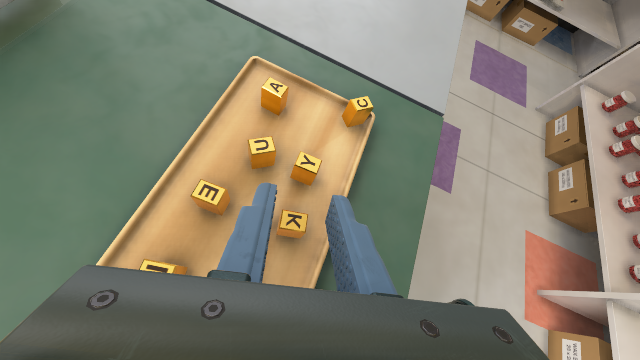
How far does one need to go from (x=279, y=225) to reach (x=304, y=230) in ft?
0.055

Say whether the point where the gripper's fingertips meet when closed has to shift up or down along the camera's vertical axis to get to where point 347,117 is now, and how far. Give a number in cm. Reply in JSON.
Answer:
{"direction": "up", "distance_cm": 7.2}

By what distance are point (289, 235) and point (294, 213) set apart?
0.075 ft

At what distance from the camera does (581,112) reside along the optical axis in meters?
1.518

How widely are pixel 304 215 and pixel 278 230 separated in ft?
0.067

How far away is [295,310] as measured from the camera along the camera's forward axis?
0.057m

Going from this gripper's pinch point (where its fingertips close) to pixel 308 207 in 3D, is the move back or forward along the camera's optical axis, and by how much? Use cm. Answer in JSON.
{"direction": "forward", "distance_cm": 4.9}

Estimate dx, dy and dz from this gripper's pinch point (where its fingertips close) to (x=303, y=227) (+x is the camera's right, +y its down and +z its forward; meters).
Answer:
(0.000, 0.017, 0.015)

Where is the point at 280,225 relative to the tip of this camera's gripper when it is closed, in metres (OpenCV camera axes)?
(-0.015, 0.015, 0.013)

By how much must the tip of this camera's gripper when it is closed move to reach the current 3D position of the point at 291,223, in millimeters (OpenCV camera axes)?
(-8, 14, 15)

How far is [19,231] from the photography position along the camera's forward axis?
0.156 m

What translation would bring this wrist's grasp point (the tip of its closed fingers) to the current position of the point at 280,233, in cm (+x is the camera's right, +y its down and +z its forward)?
(-1.7, 2.4, 2.8)

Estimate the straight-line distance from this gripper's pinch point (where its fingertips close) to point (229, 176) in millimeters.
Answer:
75

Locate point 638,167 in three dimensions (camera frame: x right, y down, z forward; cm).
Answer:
(166.7, -6.5, 131.6)

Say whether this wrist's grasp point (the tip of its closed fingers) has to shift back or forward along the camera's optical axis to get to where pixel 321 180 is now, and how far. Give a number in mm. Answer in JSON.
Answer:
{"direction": "forward", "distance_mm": 60}

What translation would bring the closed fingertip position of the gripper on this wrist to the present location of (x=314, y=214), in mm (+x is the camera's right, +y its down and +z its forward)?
(6, 13, 48)

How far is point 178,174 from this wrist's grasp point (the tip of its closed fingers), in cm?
10.2

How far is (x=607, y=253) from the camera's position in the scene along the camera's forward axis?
1049 millimetres

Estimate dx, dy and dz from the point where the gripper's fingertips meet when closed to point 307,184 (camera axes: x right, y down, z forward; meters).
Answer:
(0.001, -0.011, 0.054)

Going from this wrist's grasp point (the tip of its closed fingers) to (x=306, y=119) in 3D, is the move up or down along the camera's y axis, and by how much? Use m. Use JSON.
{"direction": "up", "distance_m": 0.070}
